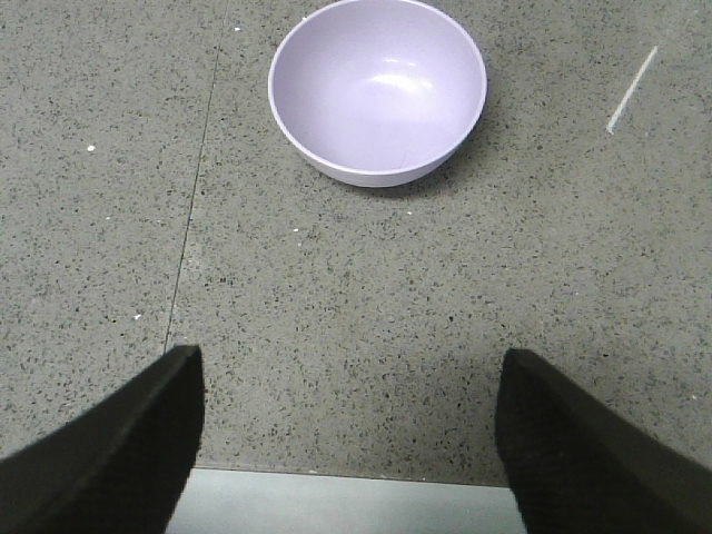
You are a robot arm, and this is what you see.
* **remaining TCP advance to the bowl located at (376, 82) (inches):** 12.0
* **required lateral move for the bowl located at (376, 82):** right
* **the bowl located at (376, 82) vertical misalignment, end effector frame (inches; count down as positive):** -1.6
